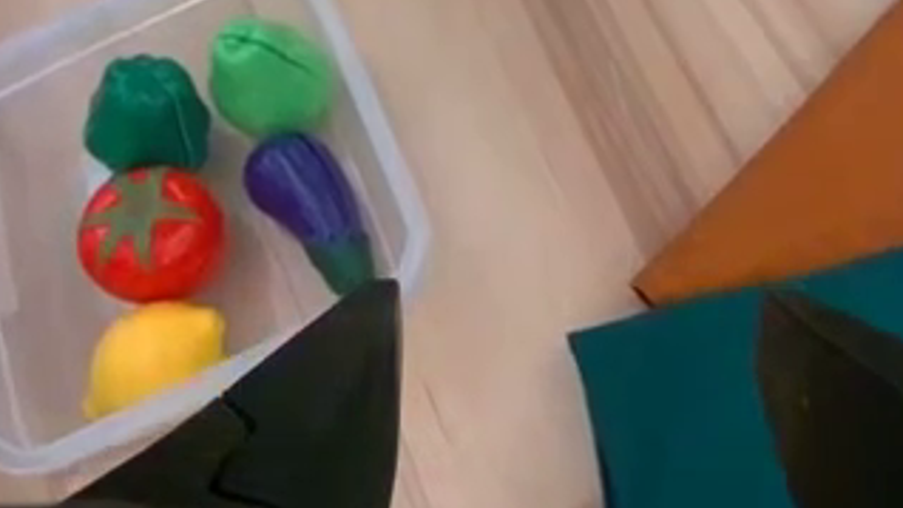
If you use the purple eggplant seen at (299,188) as a reference, is the red tomato seen at (154,222) on the left or the right in the photo?
[A] left [B] right
A

Looking at this image, is the red tomato seen at (154,222) narrow enough for a gripper whose fingers open to 100 millimetres?
[A] No [B] Yes
B

Down or up in the picture: which way must the purple eggplant seen at (299,188) go to end up at the yellow lemon seen at (160,344)?
[A] down [B] up
A

